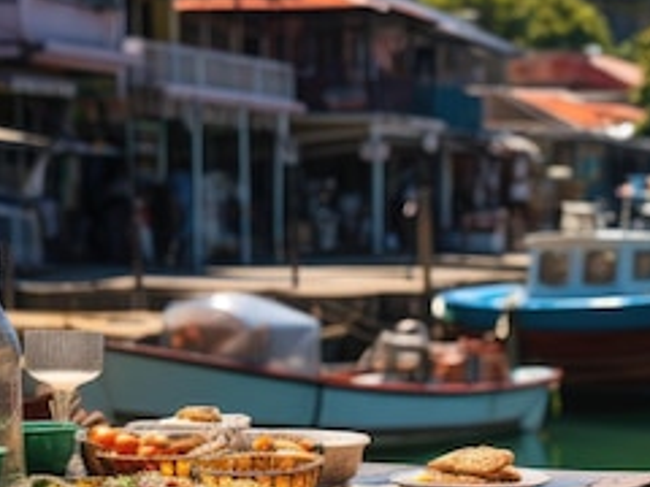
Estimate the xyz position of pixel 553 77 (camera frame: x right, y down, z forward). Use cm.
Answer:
(702, -513, 6609)

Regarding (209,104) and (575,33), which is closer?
(209,104)

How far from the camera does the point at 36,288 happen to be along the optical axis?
75.2 ft

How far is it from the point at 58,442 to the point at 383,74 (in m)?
36.8

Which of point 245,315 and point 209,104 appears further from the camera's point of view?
point 209,104

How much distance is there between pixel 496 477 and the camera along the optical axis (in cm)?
370

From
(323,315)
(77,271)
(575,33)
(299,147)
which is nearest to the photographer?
(323,315)

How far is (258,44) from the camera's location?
1529 inches

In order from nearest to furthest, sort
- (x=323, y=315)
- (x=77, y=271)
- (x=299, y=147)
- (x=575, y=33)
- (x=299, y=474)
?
(x=299, y=474) → (x=323, y=315) → (x=77, y=271) → (x=299, y=147) → (x=575, y=33)

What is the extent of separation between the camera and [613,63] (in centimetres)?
6913

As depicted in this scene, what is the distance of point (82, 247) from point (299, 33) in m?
8.30

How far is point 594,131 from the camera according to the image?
51330 millimetres

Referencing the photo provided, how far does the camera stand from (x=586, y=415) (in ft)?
82.1

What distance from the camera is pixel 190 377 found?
17964 millimetres

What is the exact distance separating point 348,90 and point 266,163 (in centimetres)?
196

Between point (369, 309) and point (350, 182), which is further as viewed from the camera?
point (350, 182)

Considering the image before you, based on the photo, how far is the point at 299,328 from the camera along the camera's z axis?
18.9 m

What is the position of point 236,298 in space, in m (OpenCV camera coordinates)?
(-0.77, 0.49, 19.05)

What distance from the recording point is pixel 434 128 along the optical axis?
133ft

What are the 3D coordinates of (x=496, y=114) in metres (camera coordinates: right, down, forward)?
(4.08, -3.06, 51.15)

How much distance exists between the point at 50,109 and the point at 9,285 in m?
13.8

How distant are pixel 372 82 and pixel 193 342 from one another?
21.0 meters

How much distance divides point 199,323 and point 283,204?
777 inches
